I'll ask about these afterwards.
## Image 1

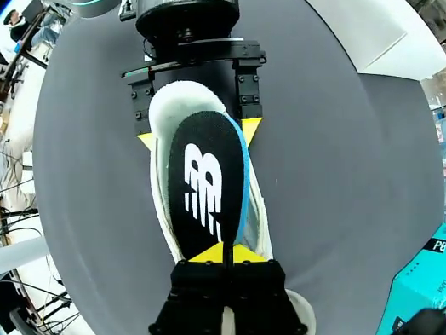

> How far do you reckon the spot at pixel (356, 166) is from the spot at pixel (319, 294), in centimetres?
19.8cm.
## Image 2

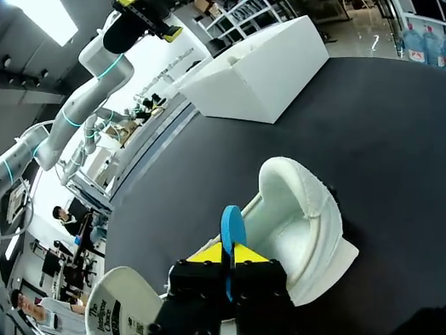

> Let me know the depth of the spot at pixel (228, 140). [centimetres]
41.6cm.
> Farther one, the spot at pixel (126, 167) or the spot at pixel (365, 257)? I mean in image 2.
The spot at pixel (126, 167).
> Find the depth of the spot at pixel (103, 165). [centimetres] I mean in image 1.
21.5cm.
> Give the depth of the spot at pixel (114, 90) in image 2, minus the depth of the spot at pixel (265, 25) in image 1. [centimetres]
18.8cm.
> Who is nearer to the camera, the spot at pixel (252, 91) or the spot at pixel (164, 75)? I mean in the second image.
The spot at pixel (252, 91).
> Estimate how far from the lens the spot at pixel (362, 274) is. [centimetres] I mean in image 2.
10.5cm.
